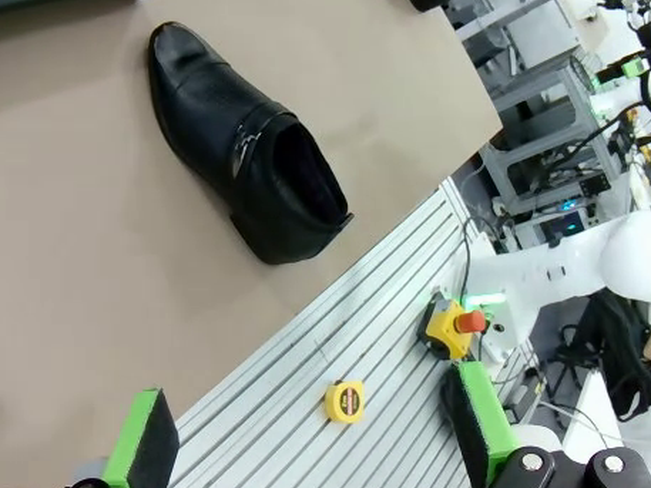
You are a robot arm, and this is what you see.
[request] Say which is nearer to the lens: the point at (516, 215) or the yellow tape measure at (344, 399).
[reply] the yellow tape measure at (344, 399)
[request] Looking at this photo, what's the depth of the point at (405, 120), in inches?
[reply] 30.0 in
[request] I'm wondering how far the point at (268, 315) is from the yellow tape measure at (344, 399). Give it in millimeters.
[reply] 260 mm
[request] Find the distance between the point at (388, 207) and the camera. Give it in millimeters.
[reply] 679 mm
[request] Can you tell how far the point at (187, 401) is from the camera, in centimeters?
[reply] 42.3 cm
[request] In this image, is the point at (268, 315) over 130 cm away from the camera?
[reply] no
